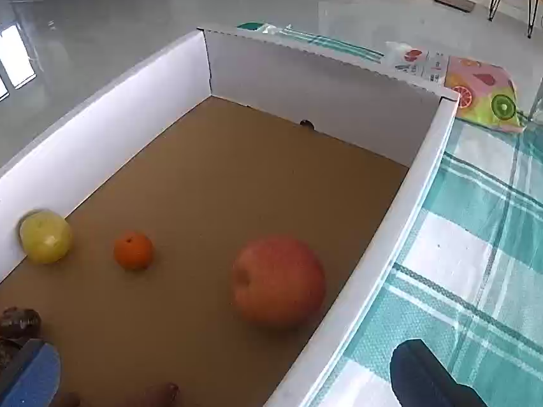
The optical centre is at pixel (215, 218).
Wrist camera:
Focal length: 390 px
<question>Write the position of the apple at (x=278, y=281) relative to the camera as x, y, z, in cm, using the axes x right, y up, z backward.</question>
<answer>[3.8, -3.5, -26.3]</answer>
